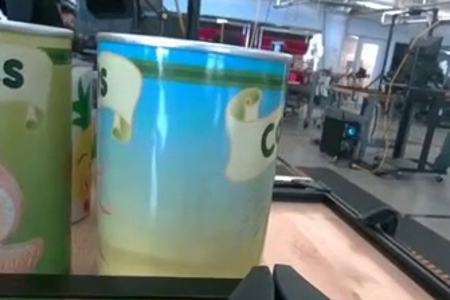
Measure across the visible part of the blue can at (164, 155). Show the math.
Real size: about 7.1 cm
Opposite edges: (97, 154), (276, 158)
Size in pixels = sqrt((276 - 97)^2 + (158 - 154)^2) = 179 px
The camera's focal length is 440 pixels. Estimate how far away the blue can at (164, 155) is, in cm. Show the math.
Depth = focal length * real size / size in pixels = 440 * 7.1 / 179 = 17.5 cm
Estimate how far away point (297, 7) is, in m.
5.253
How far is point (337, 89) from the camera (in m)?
5.356
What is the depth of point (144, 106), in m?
0.152
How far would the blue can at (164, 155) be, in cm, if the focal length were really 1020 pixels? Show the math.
Depth = focal length * real size / size in pixels = 1020 * 7.1 / 179 = 40.5 cm
